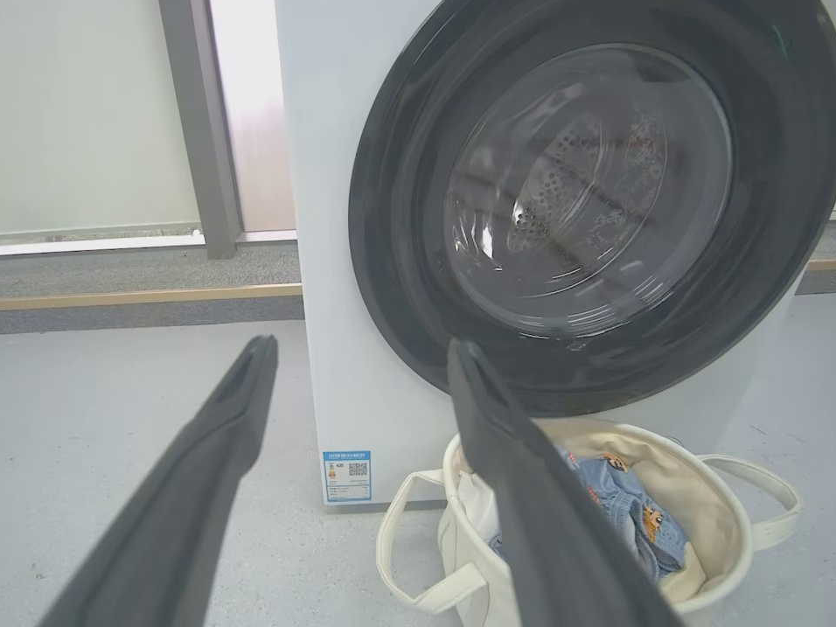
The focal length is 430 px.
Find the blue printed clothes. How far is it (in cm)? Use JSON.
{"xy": [624, 508], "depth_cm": 44.6}
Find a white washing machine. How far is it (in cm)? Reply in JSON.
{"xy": [341, 261], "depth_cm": 48.3}
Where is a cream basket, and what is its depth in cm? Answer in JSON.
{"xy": [717, 522], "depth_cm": 45.7}
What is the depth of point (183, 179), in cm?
136.8
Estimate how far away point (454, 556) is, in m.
0.494
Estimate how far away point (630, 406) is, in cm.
59.5
